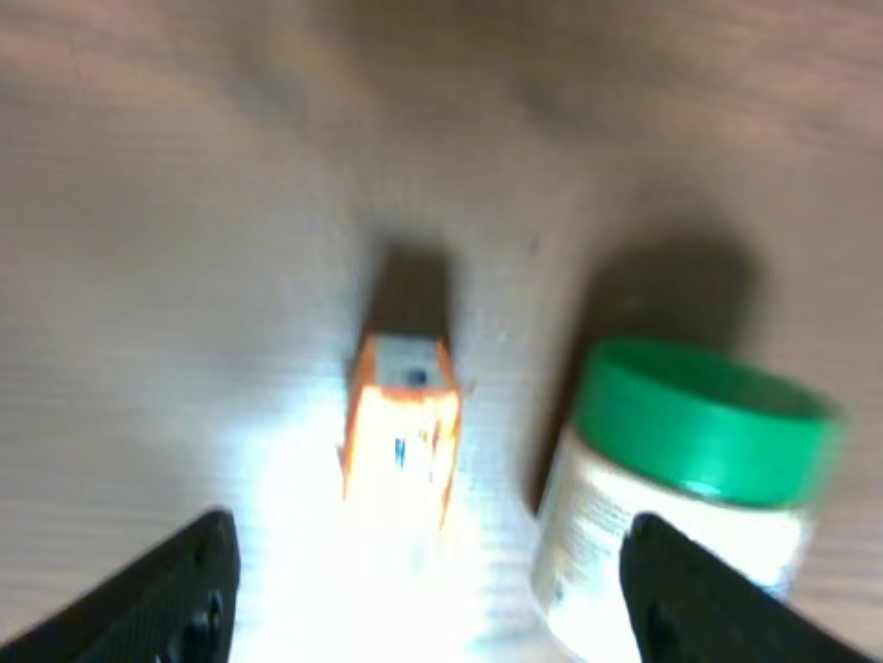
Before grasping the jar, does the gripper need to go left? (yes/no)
no
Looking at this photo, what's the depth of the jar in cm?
13.9 cm
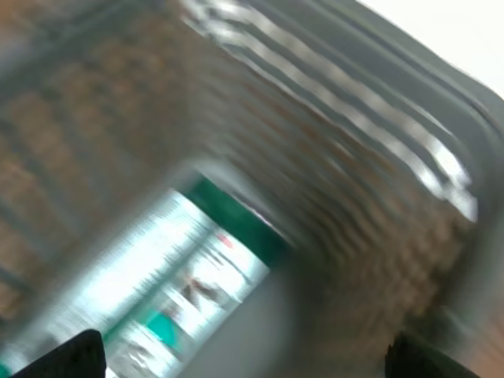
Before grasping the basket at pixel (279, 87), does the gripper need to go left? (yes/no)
no
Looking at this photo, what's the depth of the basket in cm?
33.6 cm
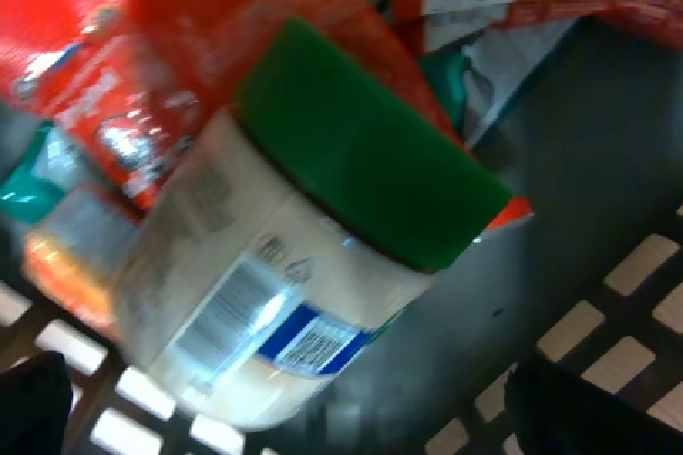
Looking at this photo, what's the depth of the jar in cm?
8.7 cm
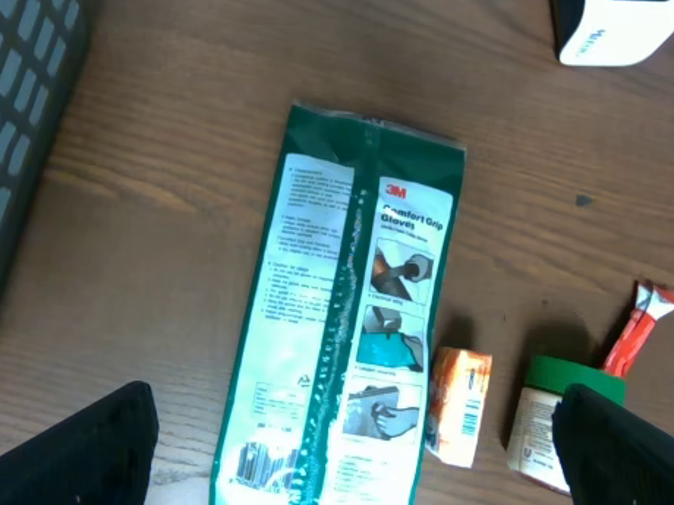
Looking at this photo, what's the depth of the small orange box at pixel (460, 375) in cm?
32.1 cm
